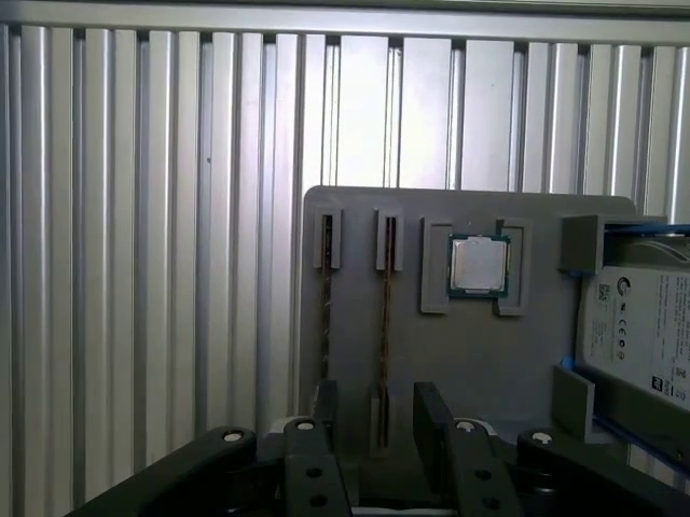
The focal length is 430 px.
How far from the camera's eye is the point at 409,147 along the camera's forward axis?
26.6 cm

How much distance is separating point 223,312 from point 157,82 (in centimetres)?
15.1

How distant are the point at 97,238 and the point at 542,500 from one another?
0.902 feet

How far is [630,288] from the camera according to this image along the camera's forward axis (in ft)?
0.70

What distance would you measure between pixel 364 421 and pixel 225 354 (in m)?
0.10

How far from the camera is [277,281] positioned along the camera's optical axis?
27.0 cm

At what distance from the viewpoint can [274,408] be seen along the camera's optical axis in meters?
0.27

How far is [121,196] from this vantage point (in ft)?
0.88

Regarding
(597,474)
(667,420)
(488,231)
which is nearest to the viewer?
(597,474)

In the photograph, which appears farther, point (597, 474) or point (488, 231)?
point (488, 231)

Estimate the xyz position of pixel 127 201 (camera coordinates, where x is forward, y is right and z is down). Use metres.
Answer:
(0.268, -0.138, -0.039)

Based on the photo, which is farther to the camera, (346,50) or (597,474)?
(346,50)

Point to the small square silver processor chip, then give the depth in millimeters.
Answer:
[478,264], 251 millimeters

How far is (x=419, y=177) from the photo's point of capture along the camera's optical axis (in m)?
0.27

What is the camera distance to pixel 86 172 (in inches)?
10.54

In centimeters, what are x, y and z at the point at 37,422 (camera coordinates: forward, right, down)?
(27.5, -20.1, 10.4)

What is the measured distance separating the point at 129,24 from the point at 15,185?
12.5 centimetres

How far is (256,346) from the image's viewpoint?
272mm
